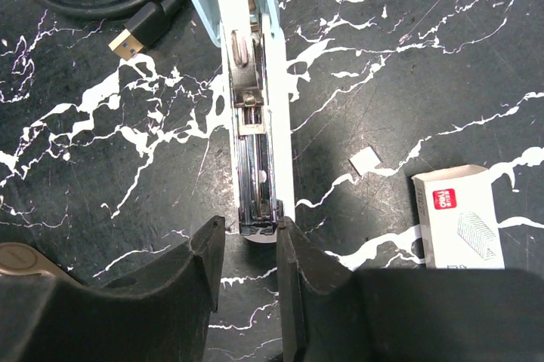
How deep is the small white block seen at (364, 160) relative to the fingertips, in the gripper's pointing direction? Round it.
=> 3 centimetres or so.
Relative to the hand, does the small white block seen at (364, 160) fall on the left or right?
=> Looks like right.
